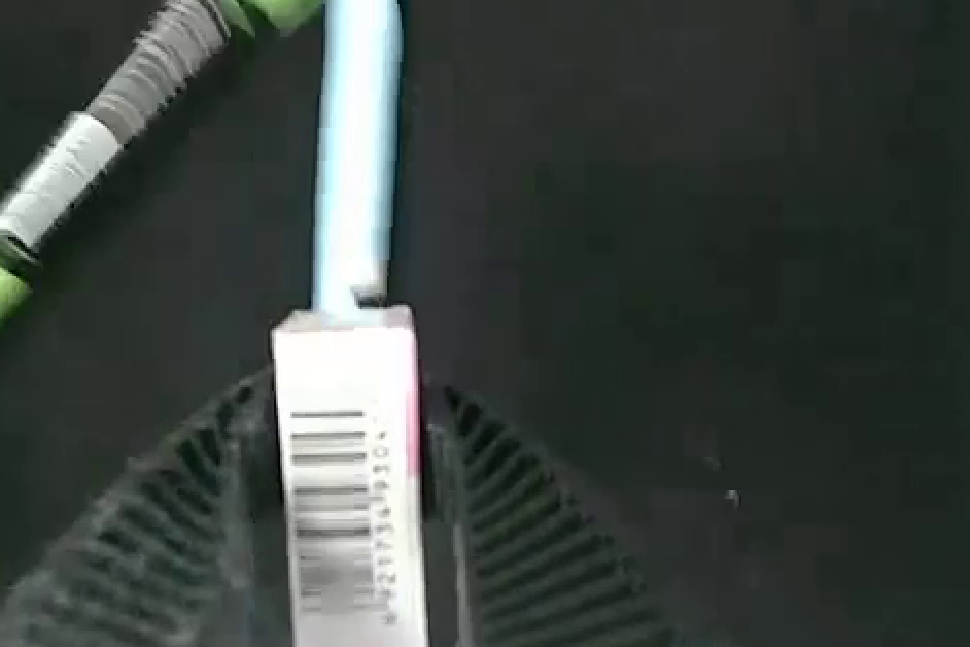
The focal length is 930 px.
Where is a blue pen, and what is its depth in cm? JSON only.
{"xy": [359, 108], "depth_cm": 19.5}
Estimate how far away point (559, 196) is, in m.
0.202
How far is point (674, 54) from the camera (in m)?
0.206
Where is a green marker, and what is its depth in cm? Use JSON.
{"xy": [143, 108], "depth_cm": 19.8}
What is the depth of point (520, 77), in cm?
20.5
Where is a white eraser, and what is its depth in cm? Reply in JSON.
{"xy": [349, 520], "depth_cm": 12.5}
